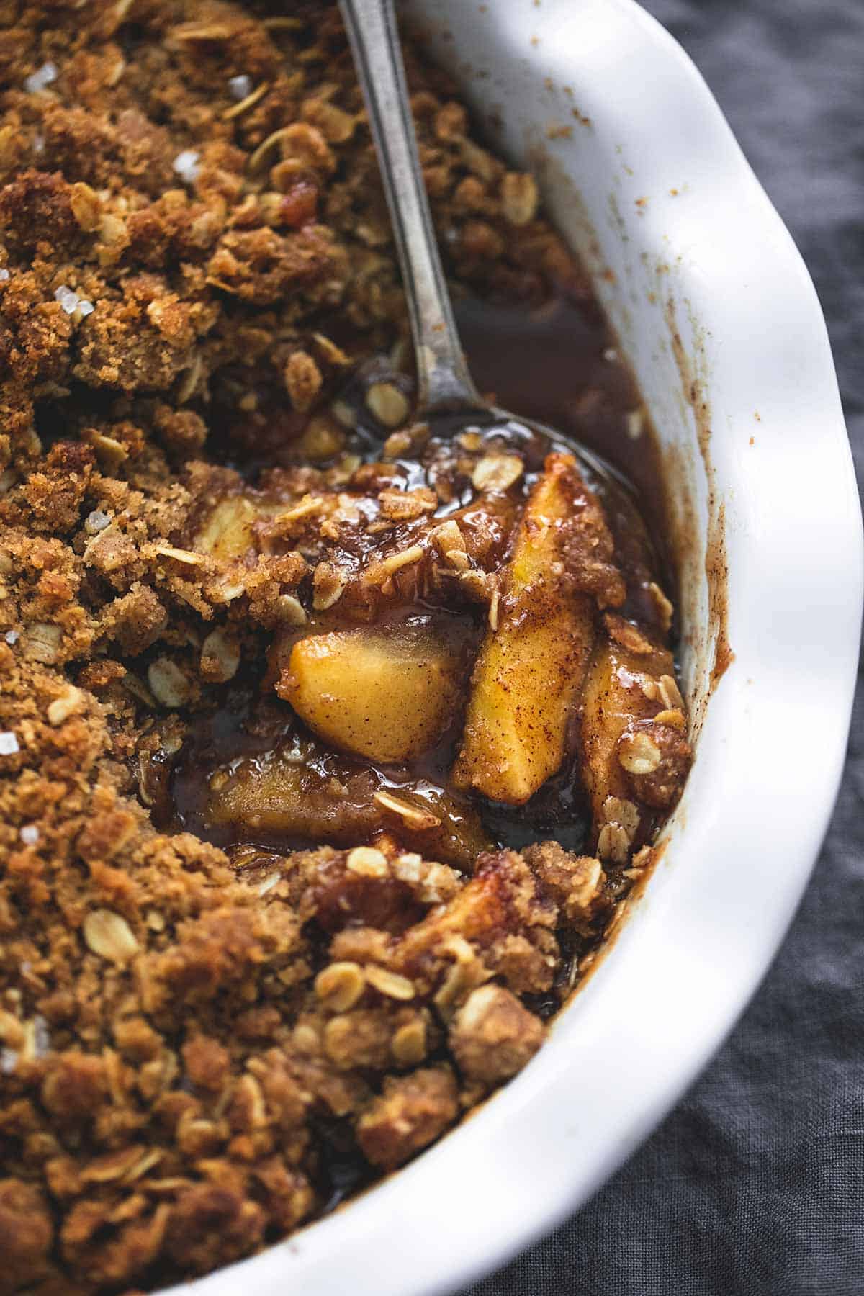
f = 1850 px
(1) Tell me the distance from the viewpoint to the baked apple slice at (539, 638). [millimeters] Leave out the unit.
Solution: 284
